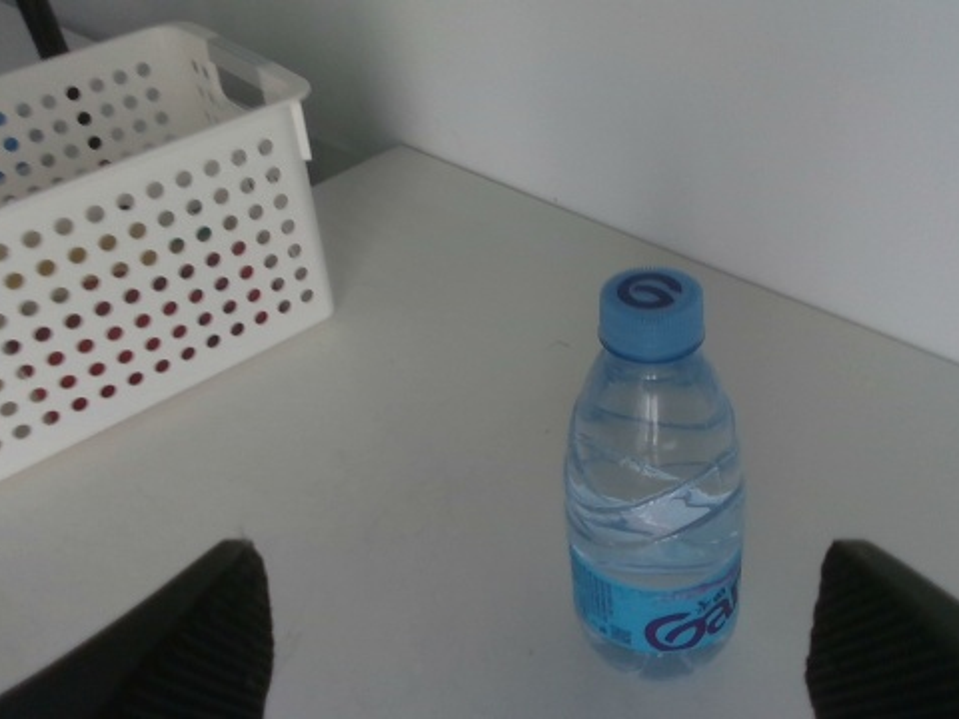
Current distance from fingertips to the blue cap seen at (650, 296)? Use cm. The blue cap seen at (650, 296) is 17.4 cm away.
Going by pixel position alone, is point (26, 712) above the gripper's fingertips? No.
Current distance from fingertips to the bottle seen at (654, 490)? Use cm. The bottle seen at (654, 490) is 17.5 cm away.
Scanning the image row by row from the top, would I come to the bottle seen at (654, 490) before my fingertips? Yes.
